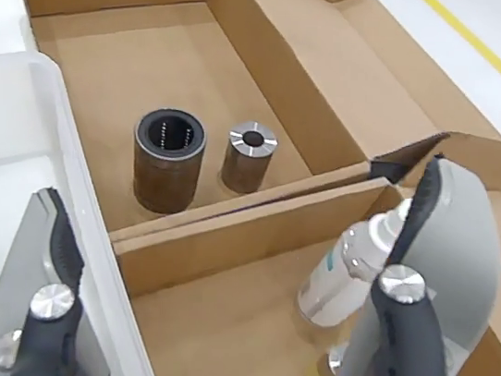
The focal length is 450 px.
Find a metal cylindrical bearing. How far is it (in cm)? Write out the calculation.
Location: (169, 139)
Endpoints: (134, 159), (200, 162)
Size in the image = sqrt((200 - 134)**2 + (162 - 159)**2) = 66 px
Actual size ~ 4.7 cm
Depth = focal length * actual size / size in the image = 450 * 4.7 / 66 = 32.0 cm
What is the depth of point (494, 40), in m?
1.96
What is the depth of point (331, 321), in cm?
31.7
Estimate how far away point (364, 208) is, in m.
0.36
